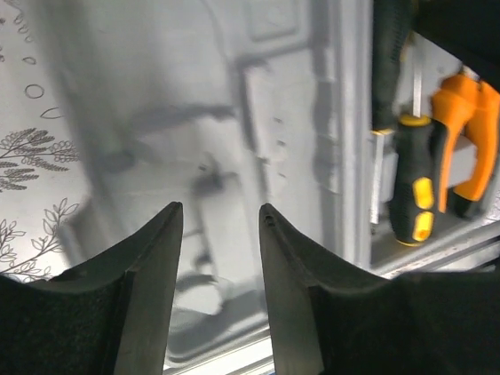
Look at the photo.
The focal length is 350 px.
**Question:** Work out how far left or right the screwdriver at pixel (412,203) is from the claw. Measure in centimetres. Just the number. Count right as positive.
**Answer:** 11.0

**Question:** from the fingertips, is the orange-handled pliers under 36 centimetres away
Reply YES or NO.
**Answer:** YES

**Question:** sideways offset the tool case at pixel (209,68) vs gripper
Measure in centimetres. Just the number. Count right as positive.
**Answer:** -0.4

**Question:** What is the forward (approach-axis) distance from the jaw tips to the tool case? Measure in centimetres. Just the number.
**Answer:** 5.1

